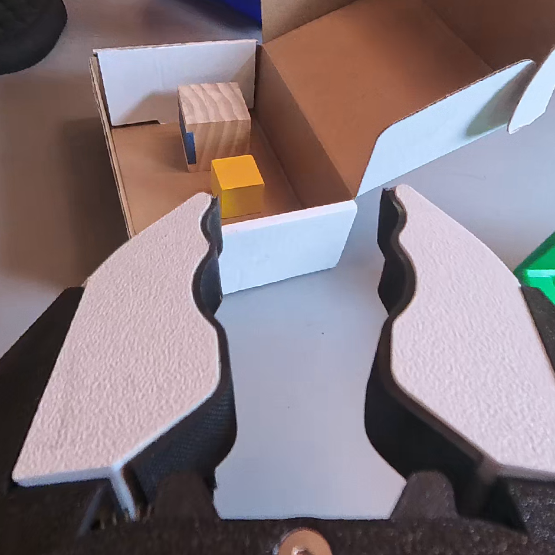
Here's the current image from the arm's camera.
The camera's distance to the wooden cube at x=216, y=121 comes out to 10.7 in.
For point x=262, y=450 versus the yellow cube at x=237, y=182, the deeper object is the yellow cube at x=237, y=182.
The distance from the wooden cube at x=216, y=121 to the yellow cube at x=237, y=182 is 1.6 in.
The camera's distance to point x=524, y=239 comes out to 11.8 in.
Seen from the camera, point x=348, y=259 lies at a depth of 10.9 in.
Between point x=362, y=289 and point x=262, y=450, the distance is 4.0 in.
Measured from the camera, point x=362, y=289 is 10.5 in away.
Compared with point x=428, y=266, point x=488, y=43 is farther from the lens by 5.4 in.
